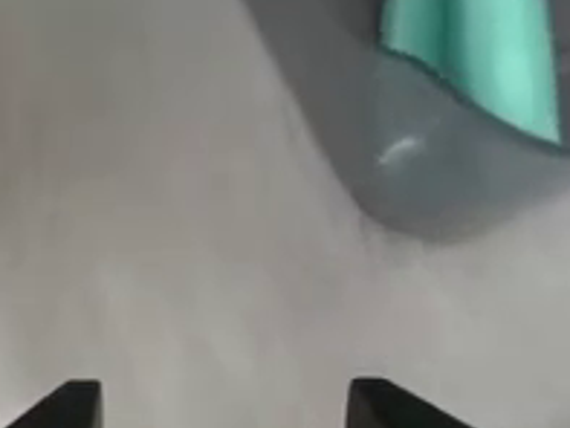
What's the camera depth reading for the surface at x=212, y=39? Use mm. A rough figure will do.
Roughly 237 mm
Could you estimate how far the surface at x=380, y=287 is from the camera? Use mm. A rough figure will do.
Roughly 224 mm
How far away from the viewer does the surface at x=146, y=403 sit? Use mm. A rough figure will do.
Roughly 209 mm
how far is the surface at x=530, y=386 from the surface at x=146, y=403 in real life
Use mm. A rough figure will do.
Roughly 87 mm
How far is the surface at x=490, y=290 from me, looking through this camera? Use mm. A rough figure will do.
Roughly 227 mm
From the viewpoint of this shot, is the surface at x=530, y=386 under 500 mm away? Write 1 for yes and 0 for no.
1
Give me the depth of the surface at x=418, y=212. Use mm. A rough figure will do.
Roughly 230 mm
